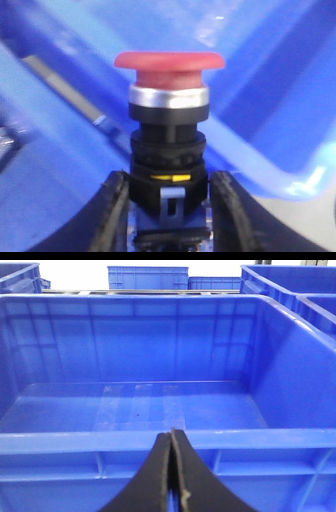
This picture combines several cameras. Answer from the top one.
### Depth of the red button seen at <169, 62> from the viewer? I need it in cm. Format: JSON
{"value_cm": 10.0}

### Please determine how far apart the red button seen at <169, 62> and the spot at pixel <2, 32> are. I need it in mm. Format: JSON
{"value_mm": 258}

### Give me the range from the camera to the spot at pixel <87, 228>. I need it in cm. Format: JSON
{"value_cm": 8.0}

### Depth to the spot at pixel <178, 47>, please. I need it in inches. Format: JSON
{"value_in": 16.0}

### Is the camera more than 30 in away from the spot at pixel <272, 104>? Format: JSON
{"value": false}

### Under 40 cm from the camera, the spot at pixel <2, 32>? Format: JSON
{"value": true}

